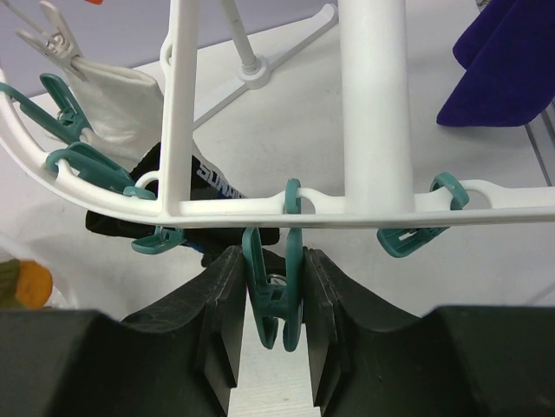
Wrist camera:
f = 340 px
Estimate the true distance between the point at (x=141, y=267) and the point at (x=334, y=53).
1. 29.0 cm
2. 50.9 cm
-> 2. 50.9 cm
52 cm — is the point at (x=50, y=221) closer than that to the camera?
1. Yes
2. No
-> 2. No
Need depth of the point at (x=432, y=130) from the camera.
1. 53.8 cm
2. 76.2 cm
-> 1. 53.8 cm
Please tell me the depth of the point at (x=141, y=267) as seen from the camera.
1. 30.6 cm
2. 15.9 cm
3. 58.7 cm
4. 112.6 cm
-> 3. 58.7 cm
is the point at (x=334, y=53) closer than 30 cm to the camera
1. Yes
2. No
-> 2. No
What depth would a depth sensor at the camera report for the point at (x=127, y=258)?
1. 121.1 cm
2. 59.8 cm
-> 2. 59.8 cm
In this picture, how far from the camera is the point at (x=268, y=44)?
1. 64.8 cm
2. 128.6 cm
-> 1. 64.8 cm
I need to know: is the point at (x=264, y=399) over 20 cm from the camera?
1. No
2. Yes
-> 2. Yes
